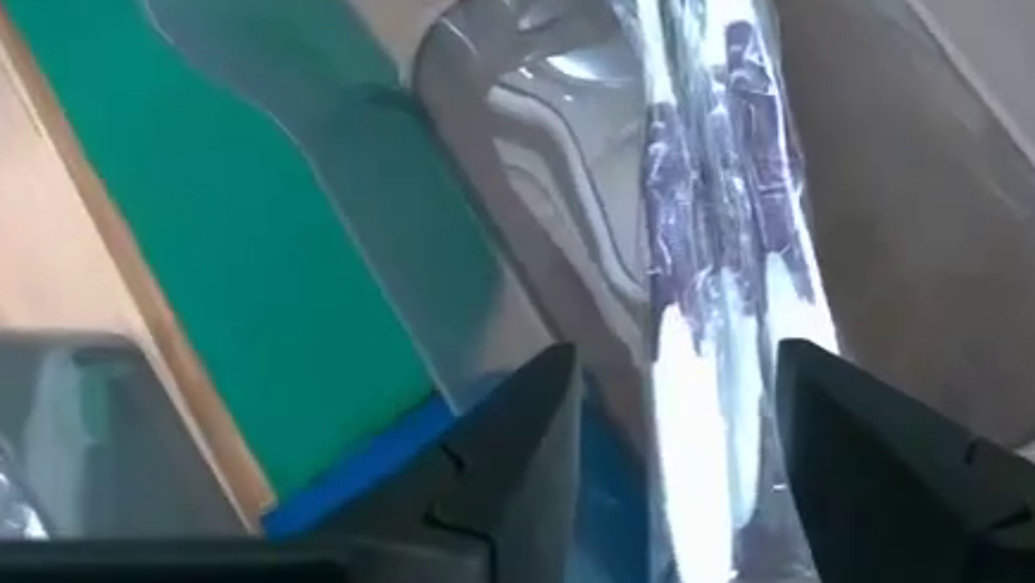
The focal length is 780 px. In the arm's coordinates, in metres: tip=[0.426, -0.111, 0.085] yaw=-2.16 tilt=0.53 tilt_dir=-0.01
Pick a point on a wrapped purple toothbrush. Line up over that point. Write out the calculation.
Wrapped purple toothbrush: at (691, 260)
Spot straight below the gripper: (748, 343)
Error right in the image: about -0.012 m
Error up in the image: about 0.018 m
Image right, in the arm's axes = (cos(yaw), sin(yaw)) = (cos(-2.16), sin(-2.16)) = (-0.556, -0.831)
Image up, in the arm's axes = (-sin(yaw), cos(yaw)) = (0.831, -0.556)
Move = error right * image right + error up * image up = -0.012 * (-0.556, -0.831) + 0.018 * (0.831, -0.556) = (0.022, 0.000) m
New position = tip + move = (0.426, -0.111) + (0.022, 0.000) = (0.448, -0.111) m
Distance to move = sqrt(0.022^2 + 0.000^2) = 0.022 m
Lined up before the move (within 0.02 m)? 0.022 >= 0.02, so no
